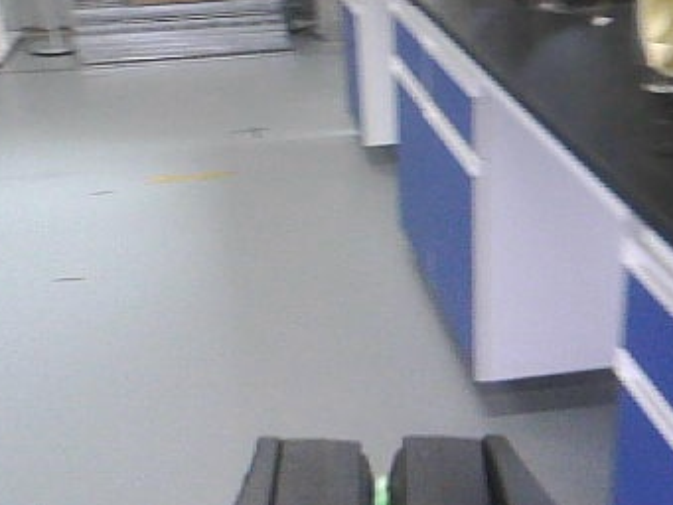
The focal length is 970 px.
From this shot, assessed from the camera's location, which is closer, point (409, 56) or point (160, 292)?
point (409, 56)

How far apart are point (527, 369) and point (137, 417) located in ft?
2.526

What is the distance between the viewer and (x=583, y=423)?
1859mm

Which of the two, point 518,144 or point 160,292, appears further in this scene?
point 160,292

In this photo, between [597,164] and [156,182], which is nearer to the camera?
[597,164]

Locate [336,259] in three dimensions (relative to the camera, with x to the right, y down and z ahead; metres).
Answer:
(-0.001, 0.018, 2.563)

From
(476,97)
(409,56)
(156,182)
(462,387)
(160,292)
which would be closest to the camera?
(476,97)

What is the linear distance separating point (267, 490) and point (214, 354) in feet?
6.819

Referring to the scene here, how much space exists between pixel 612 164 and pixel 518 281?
29.79 inches

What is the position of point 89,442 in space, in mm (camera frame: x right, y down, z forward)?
(-467, 362, 1879)

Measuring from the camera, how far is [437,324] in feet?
7.305

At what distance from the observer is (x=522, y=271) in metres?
1.759

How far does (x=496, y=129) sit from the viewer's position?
5.375 ft

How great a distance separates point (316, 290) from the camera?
2406 millimetres

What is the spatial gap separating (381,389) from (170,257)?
868 mm

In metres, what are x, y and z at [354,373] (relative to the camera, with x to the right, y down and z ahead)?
(0.037, 0.256, 2.054)

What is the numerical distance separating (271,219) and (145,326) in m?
0.657

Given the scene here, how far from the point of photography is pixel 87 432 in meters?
1.907

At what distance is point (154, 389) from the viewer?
80.23 inches

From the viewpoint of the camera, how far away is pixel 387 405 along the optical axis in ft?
6.352

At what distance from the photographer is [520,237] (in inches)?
68.12

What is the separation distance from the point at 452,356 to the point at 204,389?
53.3 cm

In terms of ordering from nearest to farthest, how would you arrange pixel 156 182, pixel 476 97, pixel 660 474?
pixel 660 474 → pixel 476 97 → pixel 156 182
